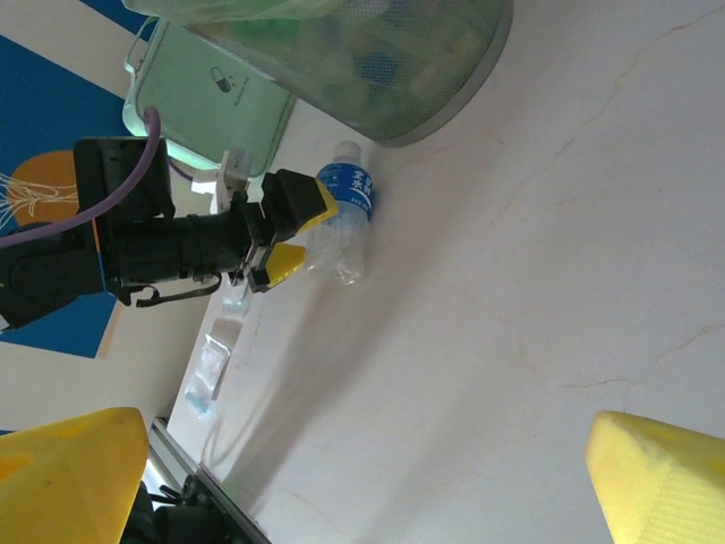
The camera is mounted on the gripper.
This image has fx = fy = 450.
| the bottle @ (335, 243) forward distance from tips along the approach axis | 35 centimeters |
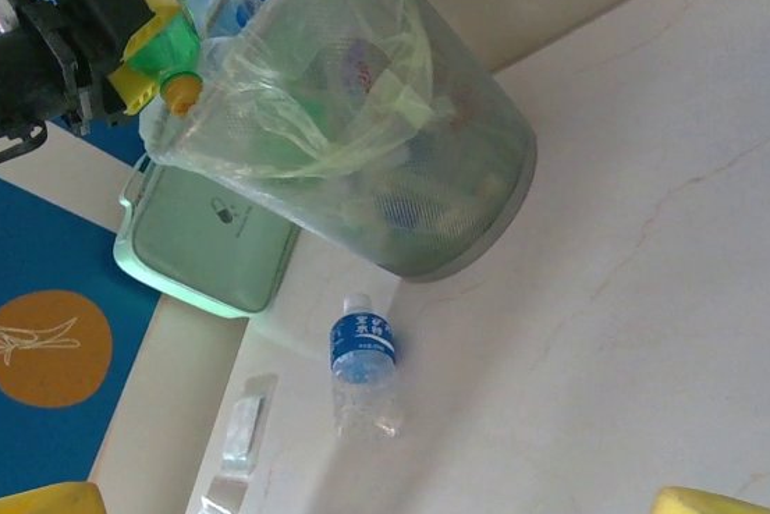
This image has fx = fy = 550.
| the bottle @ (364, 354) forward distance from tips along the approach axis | 38 centimeters |
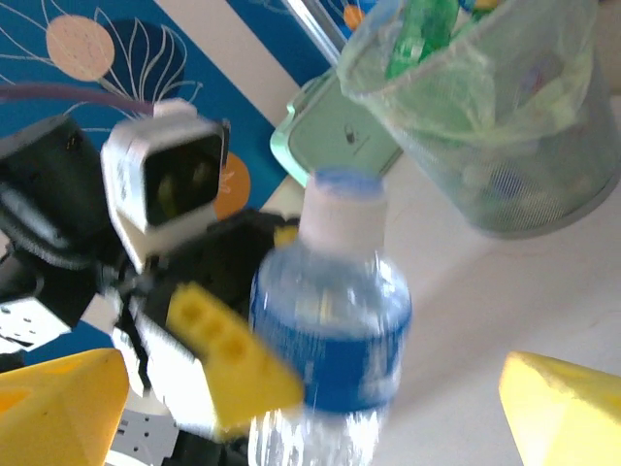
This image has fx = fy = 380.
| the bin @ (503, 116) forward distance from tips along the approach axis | 31 centimeters |
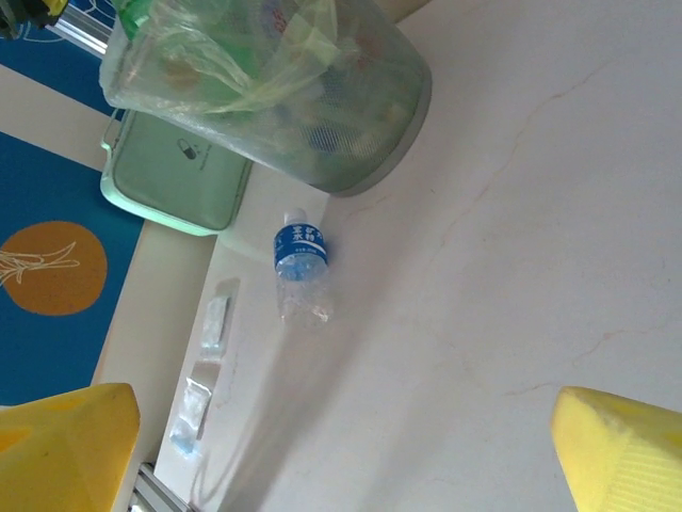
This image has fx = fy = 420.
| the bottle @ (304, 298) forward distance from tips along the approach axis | 33 centimeters |
